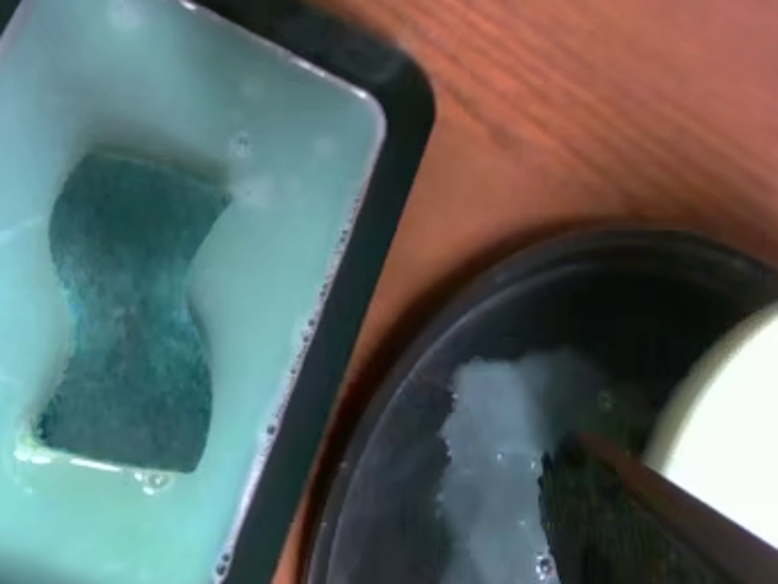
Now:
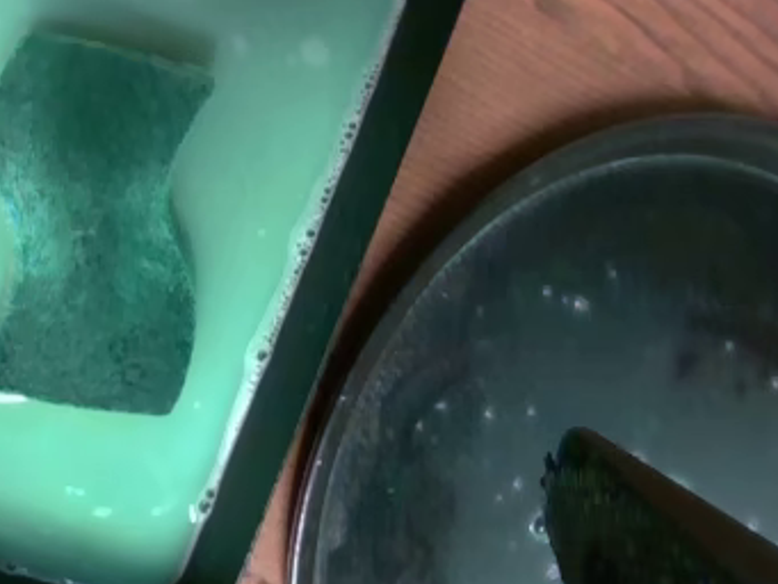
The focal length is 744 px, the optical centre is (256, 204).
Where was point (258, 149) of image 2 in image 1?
[267, 251]
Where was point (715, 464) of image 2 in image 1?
hidden
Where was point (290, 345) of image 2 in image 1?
[296, 419]
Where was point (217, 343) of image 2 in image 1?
[233, 417]
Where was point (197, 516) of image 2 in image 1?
[215, 577]
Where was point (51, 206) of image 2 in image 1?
[99, 291]
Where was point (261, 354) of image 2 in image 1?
[270, 429]
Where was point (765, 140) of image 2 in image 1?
[693, 248]
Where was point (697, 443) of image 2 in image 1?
hidden
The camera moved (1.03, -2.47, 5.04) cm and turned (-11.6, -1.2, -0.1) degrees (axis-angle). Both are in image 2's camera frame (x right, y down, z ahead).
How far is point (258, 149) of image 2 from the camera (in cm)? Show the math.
Match in image 1: (267, 251)
Lens distortion: small
With the camera's turn undone = (267, 251) rotated by (11.6, 1.2, 0.1) degrees = (283, 100)
Parallax in y = 100 - 149 = -49 px
Pixels from centre = 100 - 204 = -104 px
Depth = (focal length × move down - pixels from centre × move ahead) / parallax = (744 × (-2.47) - (-104) × 5.04) / (-49) = (-1837.68 - (-524.16)) / (-49) = -1313.52 / (-49) = 26.8 cm
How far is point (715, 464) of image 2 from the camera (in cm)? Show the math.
Match in image 1: hidden, so can't triangulate
Depth by eye ≈ 32.8 cm
